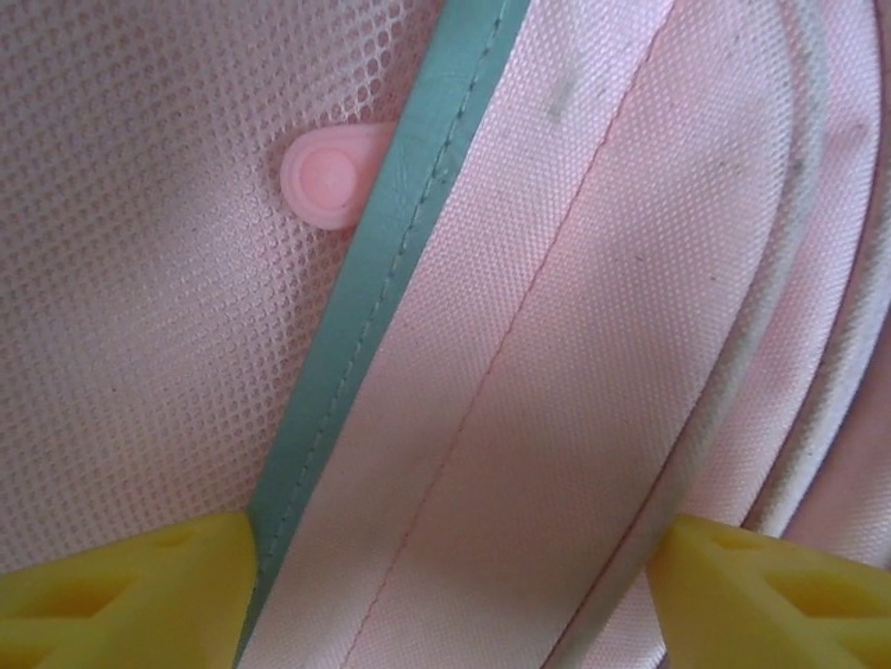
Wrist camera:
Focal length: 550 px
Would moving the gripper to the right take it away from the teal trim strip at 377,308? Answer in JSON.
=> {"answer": true}
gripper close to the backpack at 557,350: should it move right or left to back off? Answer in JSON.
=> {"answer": "left"}
